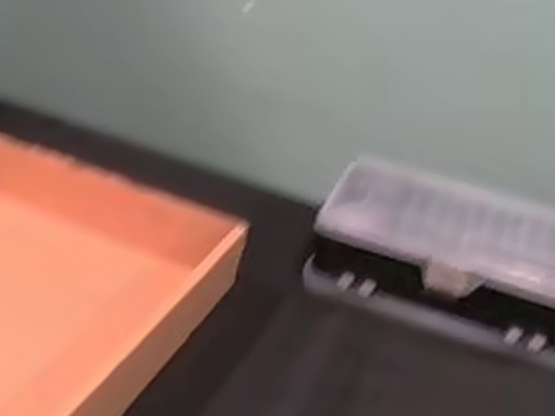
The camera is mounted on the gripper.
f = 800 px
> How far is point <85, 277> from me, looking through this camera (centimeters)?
44.1
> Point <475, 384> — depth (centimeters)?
43.4
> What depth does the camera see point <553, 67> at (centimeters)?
74.8
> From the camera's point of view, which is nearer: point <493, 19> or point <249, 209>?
point <249, 209>
